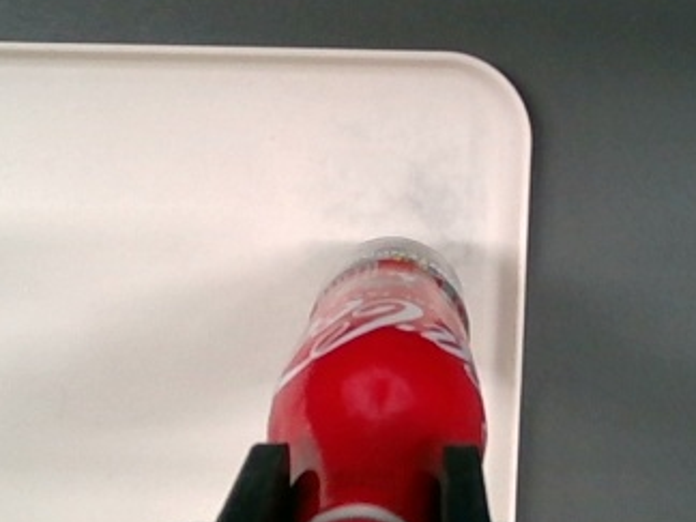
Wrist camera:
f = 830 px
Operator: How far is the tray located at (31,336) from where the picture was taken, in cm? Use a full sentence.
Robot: From the lens, the tray located at (31,336) is about 35.7 centimeters away.
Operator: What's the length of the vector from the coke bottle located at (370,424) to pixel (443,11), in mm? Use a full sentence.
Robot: The estimated distance from pixel (443,11) to the coke bottle located at (370,424) is 214 millimeters.
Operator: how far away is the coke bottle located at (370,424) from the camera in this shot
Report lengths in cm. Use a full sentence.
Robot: The depth of the coke bottle located at (370,424) is 15.8 centimeters.
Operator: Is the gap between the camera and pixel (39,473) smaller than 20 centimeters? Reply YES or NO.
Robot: NO.
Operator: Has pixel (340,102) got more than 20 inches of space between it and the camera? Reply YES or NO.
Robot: NO.
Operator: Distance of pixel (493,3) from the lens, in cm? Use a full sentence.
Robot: Along the camera's viewing axis, pixel (493,3) is 32.2 centimeters out.
